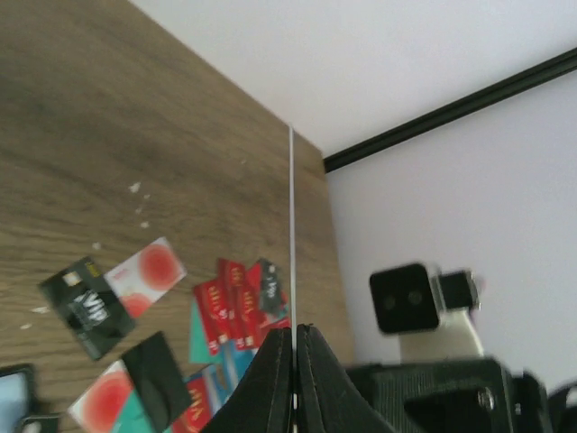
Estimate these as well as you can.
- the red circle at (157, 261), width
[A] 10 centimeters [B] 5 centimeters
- B
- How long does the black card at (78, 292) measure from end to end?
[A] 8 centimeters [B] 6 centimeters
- A
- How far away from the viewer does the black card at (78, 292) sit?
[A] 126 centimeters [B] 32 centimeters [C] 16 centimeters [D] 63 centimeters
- B
